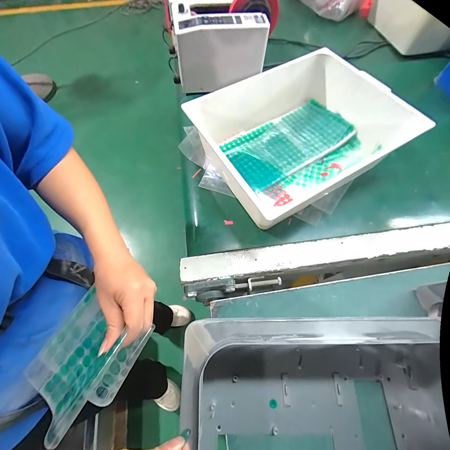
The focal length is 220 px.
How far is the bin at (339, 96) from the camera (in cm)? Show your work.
Opposite edges: (226, 183), (389, 87)
Actual size ≈ 38.2 cm
Apparent size = √((389 - 226)² + (183 - 87)²) = 189 px
Distance from the camera = focal length × actual size / apparent size = 220 × 38.2 / 189 = 44.5 cm
